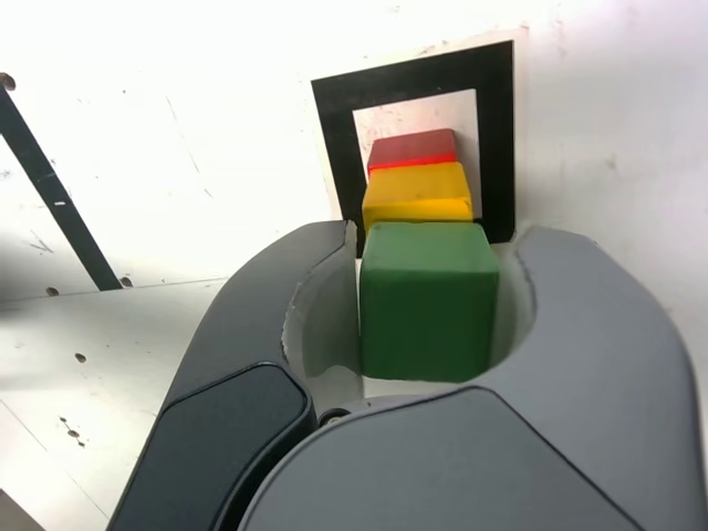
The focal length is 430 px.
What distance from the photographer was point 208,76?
22.1cm

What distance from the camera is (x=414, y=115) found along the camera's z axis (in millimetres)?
219

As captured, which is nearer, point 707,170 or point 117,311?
point 707,170

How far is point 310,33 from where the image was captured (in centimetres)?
20.5

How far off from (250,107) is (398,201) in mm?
113

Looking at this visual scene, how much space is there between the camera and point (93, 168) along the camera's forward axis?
0.258 m

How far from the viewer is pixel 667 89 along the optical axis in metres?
0.199

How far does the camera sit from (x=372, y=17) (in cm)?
19.8

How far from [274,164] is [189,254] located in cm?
9.1

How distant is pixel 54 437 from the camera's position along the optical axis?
1.393ft

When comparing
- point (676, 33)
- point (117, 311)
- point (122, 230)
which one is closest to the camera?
point (676, 33)

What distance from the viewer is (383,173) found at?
0.622 ft

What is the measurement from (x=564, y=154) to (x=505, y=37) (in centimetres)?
6.6

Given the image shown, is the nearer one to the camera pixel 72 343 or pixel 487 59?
pixel 487 59

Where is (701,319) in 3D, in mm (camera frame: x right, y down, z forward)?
(215, 32, 262)

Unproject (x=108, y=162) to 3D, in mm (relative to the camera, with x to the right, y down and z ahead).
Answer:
(-144, -62, 255)

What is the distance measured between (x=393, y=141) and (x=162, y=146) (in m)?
0.132
